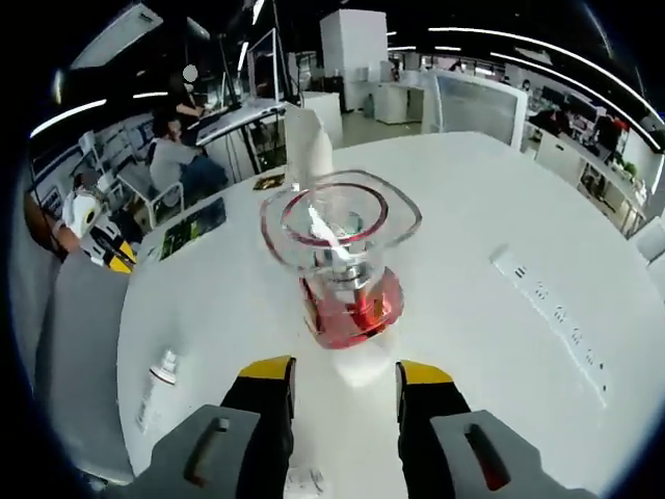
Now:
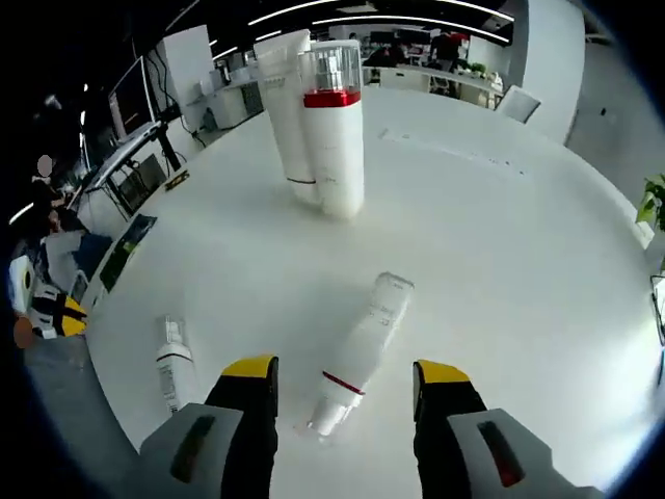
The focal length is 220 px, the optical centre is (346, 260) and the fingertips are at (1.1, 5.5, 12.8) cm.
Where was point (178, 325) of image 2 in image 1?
[175, 357]
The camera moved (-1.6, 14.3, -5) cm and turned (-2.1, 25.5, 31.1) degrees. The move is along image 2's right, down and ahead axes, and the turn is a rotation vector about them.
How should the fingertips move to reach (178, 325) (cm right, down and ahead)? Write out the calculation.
Match in image 1: (175, 357)
Lens distortion: too large to triangulate
Depth by eye ≈ 14.4 cm
Right of the camera ≈ -14.7 cm
Down from the camera ≈ 5.7 cm
From the fingertips = (right, down, depth) - fingertips = (-14.7, 5.7, 14.4) - (1.1, 5.5, 12.8) = (-15.8, 0.2, 1.6) cm
Would the fingertips close on that exact spot? no
